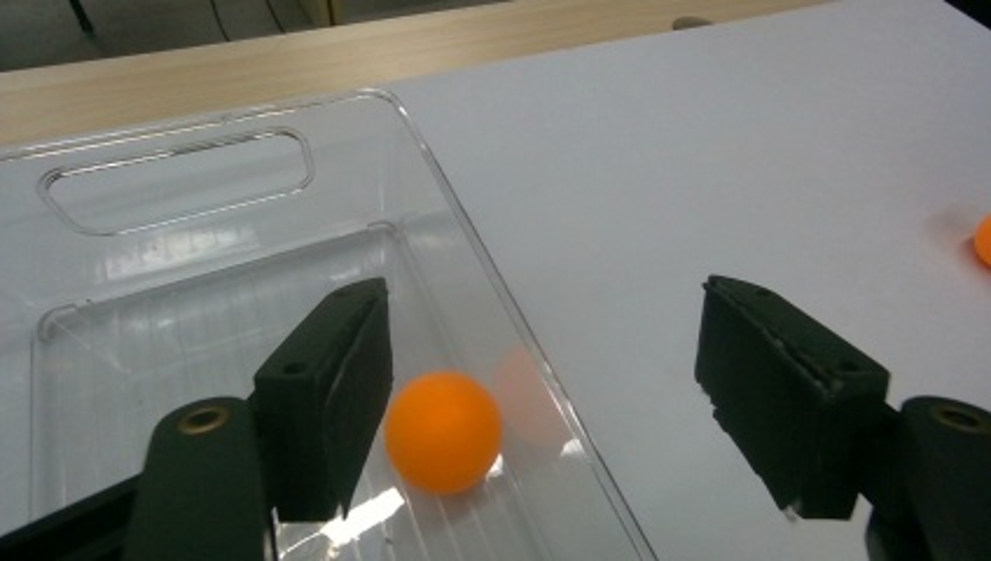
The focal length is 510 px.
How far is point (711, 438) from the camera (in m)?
0.21
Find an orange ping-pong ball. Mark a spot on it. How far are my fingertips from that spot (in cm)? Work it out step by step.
Where the fingertips would meet: pixel (539, 314), depth ≈ 11.4 cm
Orange ping-pong ball: pixel (447, 431), depth ≈ 16.3 cm
Forward = object depth − fingertip depth = 16.3 − 11.4 = 4.9 cm
Right of the fingertips ≈ -2.5 cm
Down from the fingertips ≈ 4.1 cm
Total distance = √(forward² + right² + down²) = √(4.9² + (-2.5)² + 4.1²) = 6.9 cm
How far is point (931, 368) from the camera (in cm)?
24.5
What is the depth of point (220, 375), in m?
0.20
